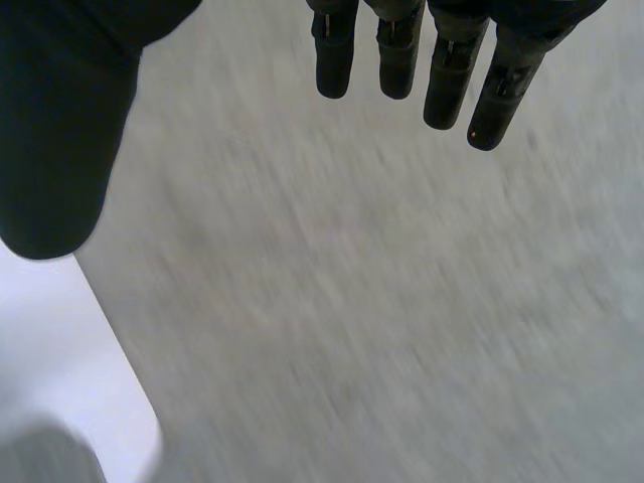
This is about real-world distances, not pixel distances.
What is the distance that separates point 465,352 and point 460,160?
0.283 m

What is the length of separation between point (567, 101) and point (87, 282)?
0.711m

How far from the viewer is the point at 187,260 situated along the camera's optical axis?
55.6 cm

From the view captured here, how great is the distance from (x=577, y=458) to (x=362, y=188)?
55.0 cm

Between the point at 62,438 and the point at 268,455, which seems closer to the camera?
the point at 62,438

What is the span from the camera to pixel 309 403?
592mm

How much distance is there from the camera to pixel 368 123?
0.539m

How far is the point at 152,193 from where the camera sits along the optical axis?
541mm

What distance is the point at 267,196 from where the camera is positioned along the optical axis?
1.796 ft

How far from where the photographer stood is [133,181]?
0.538 meters

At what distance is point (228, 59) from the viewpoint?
52.0 cm

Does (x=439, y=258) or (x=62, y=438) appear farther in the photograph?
(x=439, y=258)

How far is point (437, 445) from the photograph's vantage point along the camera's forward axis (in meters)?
0.609

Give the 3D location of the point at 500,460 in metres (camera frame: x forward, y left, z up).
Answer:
(0.618, -0.286, -0.350)

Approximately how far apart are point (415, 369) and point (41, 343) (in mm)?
479

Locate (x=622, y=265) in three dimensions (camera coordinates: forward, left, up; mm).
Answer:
(586, -454, -40)

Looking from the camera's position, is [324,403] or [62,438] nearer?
[62,438]

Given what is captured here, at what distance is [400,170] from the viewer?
0.550m

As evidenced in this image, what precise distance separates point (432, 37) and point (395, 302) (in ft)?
1.203

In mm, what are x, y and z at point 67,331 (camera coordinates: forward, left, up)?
(463, 295, -110)

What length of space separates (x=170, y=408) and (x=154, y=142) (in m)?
0.385
